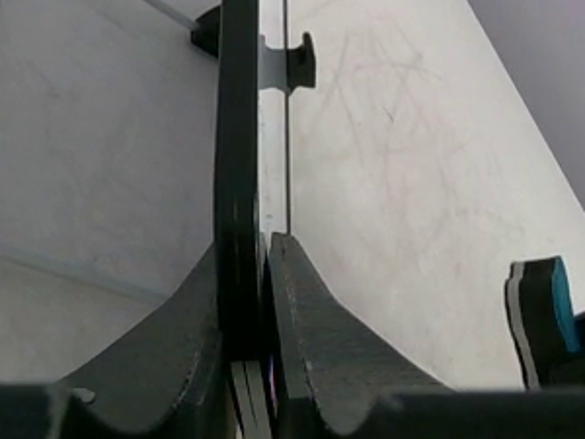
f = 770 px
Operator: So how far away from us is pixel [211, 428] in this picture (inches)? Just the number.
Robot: 3.2
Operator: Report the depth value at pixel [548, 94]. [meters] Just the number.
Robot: 0.789
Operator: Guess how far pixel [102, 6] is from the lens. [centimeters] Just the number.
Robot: 34.5
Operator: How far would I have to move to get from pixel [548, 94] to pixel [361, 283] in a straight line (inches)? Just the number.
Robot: 18.9
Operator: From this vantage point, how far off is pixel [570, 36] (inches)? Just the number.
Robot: 30.0
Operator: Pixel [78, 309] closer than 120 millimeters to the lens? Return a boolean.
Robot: false
